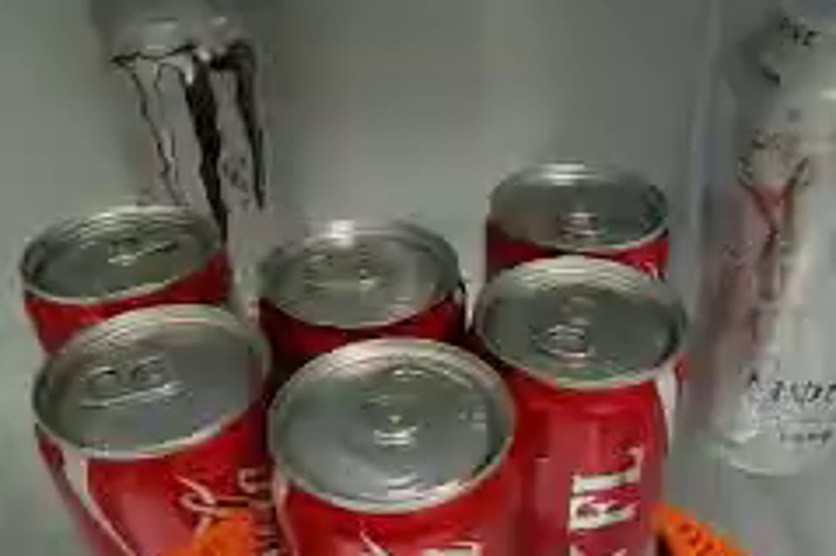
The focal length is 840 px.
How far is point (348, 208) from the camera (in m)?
0.389
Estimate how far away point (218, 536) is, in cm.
17.6
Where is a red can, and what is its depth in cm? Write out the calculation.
Pixel: (390, 438)
Edge pixels: (292, 549), (508, 549)
Span in the image = 508 − 292 = 216 px
Actual span ≈ 4.6 cm
Distance from the camera = focal length × actual span ÷ span in the image = 840 × 4.6 ÷ 216 = 17.9 cm
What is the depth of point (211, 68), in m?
0.285
